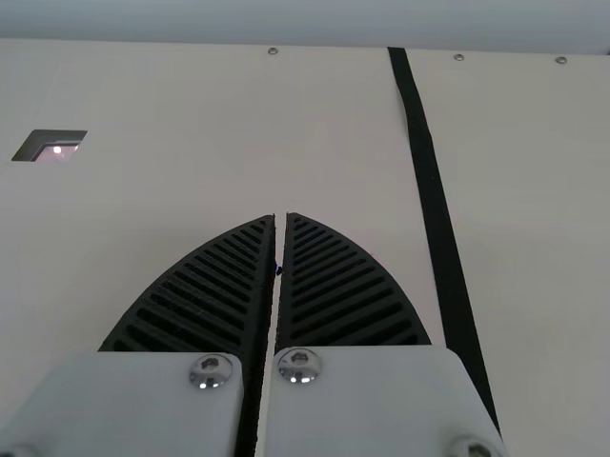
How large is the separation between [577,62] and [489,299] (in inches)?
17.23

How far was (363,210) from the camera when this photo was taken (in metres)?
0.35

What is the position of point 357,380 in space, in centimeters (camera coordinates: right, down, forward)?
(0.9, 2.6, 6.4)

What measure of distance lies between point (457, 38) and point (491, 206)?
35.0cm

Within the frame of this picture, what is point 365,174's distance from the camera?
38.3 cm

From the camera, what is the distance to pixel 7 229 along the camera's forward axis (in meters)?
0.34

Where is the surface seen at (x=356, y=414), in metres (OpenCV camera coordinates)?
(0.008, 0.030, 0.059)

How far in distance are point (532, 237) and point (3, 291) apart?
45.4 cm

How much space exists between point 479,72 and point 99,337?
1.757ft

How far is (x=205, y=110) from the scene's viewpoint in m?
0.45

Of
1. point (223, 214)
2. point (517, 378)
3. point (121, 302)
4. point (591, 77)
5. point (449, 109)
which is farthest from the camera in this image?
point (591, 77)

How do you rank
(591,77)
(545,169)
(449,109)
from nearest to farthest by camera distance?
(545,169)
(449,109)
(591,77)

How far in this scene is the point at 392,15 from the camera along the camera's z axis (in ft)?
1.81

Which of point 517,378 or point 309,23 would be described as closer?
point 517,378

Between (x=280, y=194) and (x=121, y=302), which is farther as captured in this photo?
(x=280, y=194)

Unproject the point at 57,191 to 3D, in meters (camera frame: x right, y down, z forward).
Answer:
(-0.244, -0.036, 0.365)

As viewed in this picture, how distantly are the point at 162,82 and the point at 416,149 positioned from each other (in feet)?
1.08

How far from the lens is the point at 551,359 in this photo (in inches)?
10.68

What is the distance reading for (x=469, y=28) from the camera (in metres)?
0.56

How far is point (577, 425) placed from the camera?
0.25 m

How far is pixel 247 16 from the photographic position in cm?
55.8

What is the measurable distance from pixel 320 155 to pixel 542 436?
0.982 feet

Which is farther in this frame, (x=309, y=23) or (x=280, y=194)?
(x=309, y=23)
